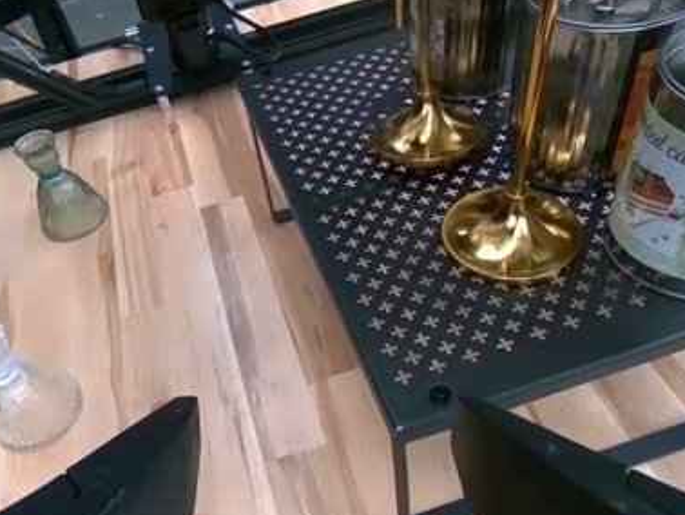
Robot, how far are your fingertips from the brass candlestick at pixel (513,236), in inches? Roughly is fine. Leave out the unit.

8

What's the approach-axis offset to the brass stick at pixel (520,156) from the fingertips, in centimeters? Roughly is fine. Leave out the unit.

18

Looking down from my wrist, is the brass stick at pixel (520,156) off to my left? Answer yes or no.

no

